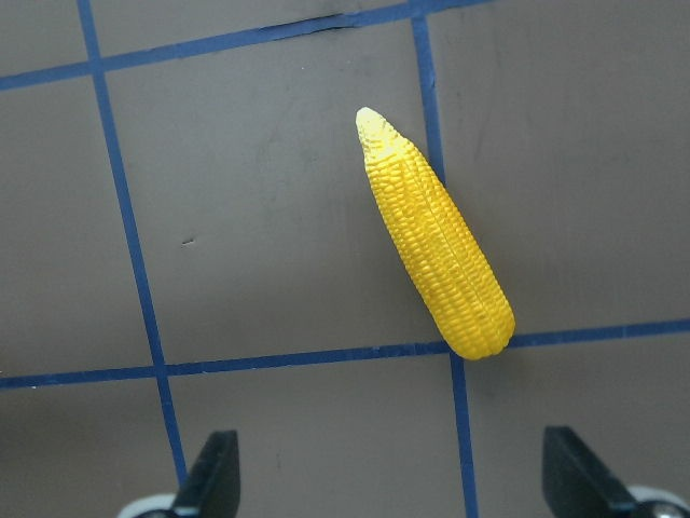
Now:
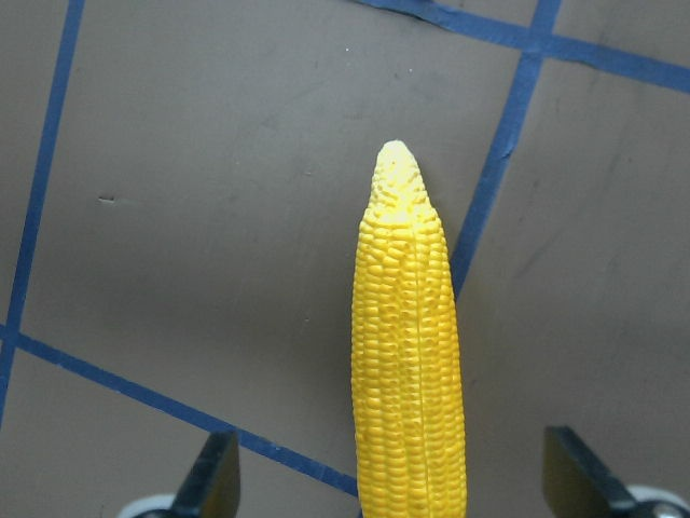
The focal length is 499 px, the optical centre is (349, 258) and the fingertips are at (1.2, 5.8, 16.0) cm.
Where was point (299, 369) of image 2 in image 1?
[368, 288]
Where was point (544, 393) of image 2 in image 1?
[527, 220]
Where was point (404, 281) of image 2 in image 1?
[409, 186]
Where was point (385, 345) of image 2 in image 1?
[416, 231]
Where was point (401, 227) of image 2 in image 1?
[391, 156]
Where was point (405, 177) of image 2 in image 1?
[379, 126]
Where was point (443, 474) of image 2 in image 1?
[487, 292]
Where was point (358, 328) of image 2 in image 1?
[395, 232]
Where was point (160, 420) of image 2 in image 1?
[291, 372]
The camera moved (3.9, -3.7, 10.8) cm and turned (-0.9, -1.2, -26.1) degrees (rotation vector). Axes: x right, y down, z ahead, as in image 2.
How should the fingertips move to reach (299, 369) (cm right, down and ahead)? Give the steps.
Match in image 1: (368, 288)
Lens distortion: small
With the camera's turn undone = (368, 288) rotated by (0.9, 1.2, 26.1) degrees = (365, 288)
Disparity in y = 288 - 369 = -81 px
Pixels from centre = 288 - 258 = 30 px
Depth = (focal length * move down - pixels from centre * move ahead) / disparity = (499 * (-3.7) - 30 * 10.8) / (-81) = (-1846.3 - 324) / (-81) = -2170.3 / (-81) = 26.8 cm
Right of the camera = (x - centre x) * depth / focal length = (299 - 349) * 26.8 / 499 = -2.7 cm
Down from the camera = (y - centre y) * depth / focal length = (369 - 258) * 26.8 / 499 = 6.0 cm
From the fingertips = (right, down, depth) - fingertips = (-2.7, 6.0, 26.8) - (1.2, 5.8, 16.0) = (-3.9, 0.2, 10.8) cm
Between the fingers? no
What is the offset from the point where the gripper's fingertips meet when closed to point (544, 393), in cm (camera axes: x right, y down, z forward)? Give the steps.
Match in image 1: (527, 220)
Lens distortion: small
With the camera's turn undone = (527, 220) rotated by (0.9, 1.2, 26.1) degrees = (539, 297)
Disparity in y = 297 - 393 = -96 px
Pixels from centre = 297 - 258 = 39 px
Depth = (focal length * move down - pixels from centre * move ahead) / disparity = (499 * (-3.7) - 39 * 10.8) / (-96) = (-1846.3 - 421.2) / (-96) = -2267.5 / (-96) = 23.6 cm
Right of the camera = (x - centre x) * depth / focal length = (544 - 349) * 23.6 / 499 = 9.2 cm
Down from the camera = (y - centre y) * depth / focal length = (393 - 258) * 23.6 / 499 = 6.4 cm
From the fingertips = (right, down, depth) - fingertips = (9.2, 6.4, 23.6) - (1.2, 5.8, 16.0) = (8.0, 0.6, 7.6) cm
Between the fingers? no
